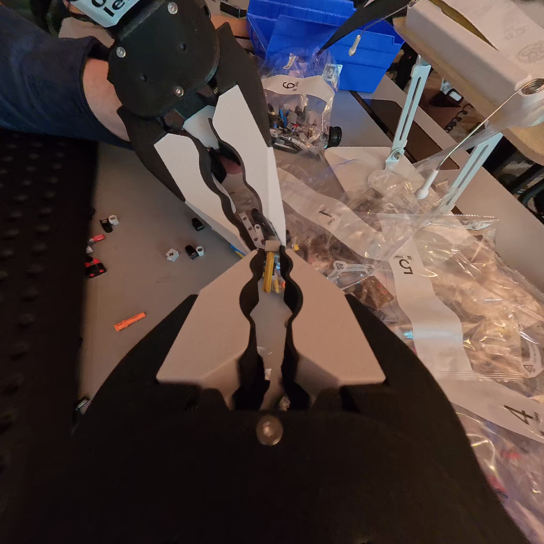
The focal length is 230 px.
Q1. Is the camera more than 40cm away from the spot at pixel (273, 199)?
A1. No

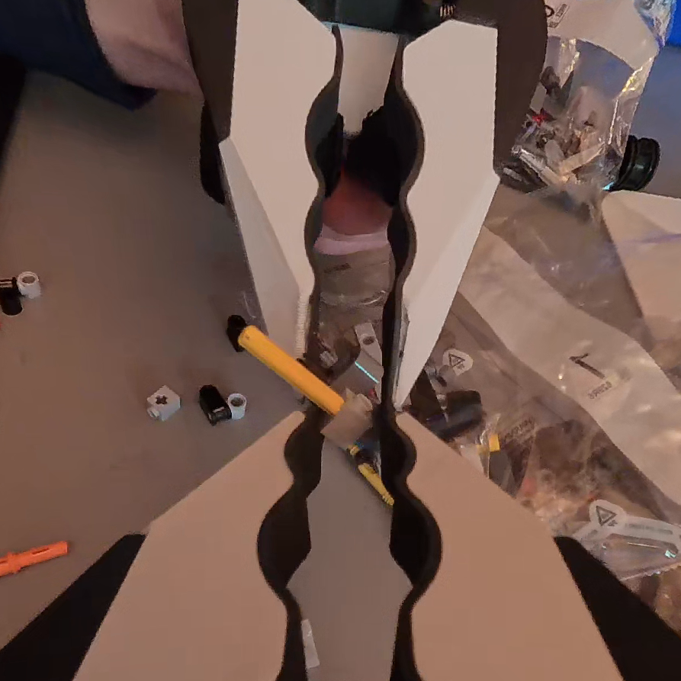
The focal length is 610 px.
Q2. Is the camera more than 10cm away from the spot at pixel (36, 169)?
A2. Yes

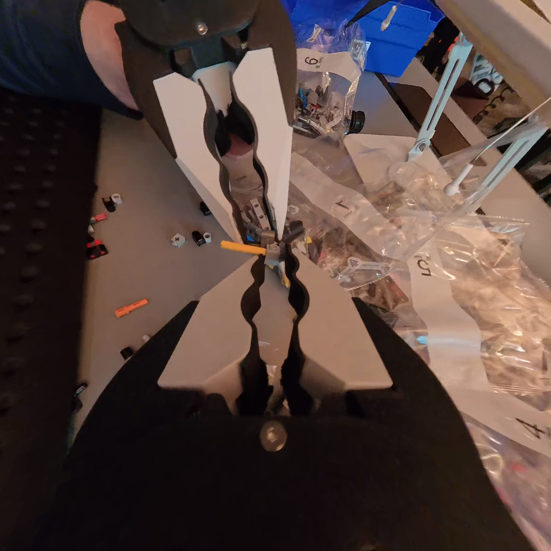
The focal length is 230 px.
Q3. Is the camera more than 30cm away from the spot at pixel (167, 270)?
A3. No

